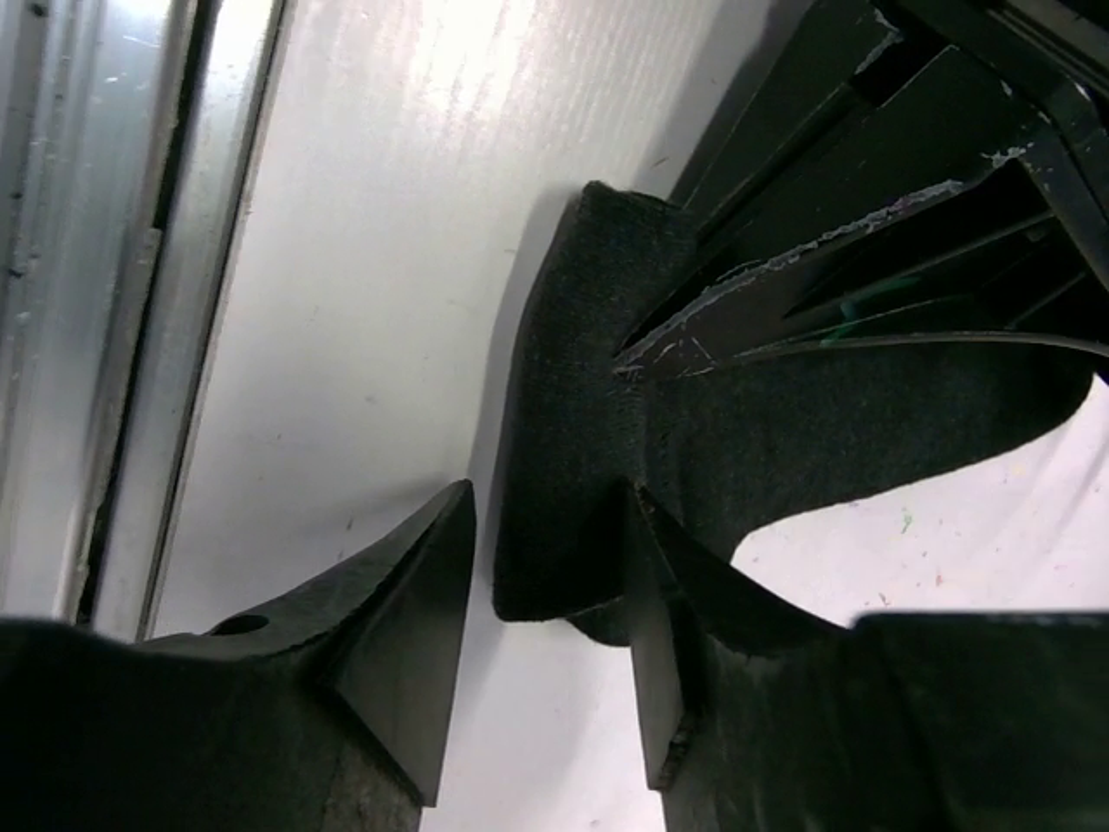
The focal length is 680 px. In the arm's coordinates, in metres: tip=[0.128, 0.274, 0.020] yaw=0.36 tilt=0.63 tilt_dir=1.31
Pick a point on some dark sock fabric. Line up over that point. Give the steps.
Dark sock fabric: pixel (740, 449)
Where the gripper would land: (532, 481)
Error right in the image ≈ 0.062 m
Error up in the image ≈ -0.005 m (measured in the arm's xy plane; from this camera angle, the point appears above the landing spot)
Image right, in the arm's axes = (cos(yaw), sin(yaw)) = (cos(0.36), sin(0.36)) = (0.936, 0.352)
Image up, in the arm's axes = (-sin(yaw), cos(yaw)) = (-0.352, 0.936)
Move = error right × image right + error up × image up = 0.062 × (0.936, 0.352) + (-0.005) × (-0.352, 0.936) = (0.060, 0.017) m
Target = tip + move = (0.128, 0.274) + (0.060, 0.017) = (0.188, 0.291) m
Length of the move = √(0.060² + 0.017²) = 0.062 m
Lined up before the move (within 0.02 m)? 0.062 ≥ 0.02, so no
